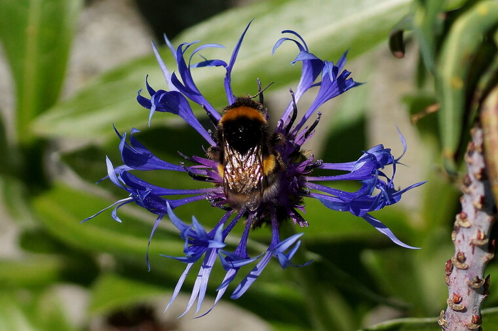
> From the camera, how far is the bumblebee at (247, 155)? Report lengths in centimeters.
Looks like 13.0 cm.
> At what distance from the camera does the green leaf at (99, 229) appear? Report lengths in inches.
Roughly 6.9 in from the viewpoint.
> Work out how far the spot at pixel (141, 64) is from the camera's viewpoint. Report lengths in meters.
Roughly 0.168 m.
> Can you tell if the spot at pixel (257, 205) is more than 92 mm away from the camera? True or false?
True.
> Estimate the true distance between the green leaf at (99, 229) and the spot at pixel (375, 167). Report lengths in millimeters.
Just about 70 mm.
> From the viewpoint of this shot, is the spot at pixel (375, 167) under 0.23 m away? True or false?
True.
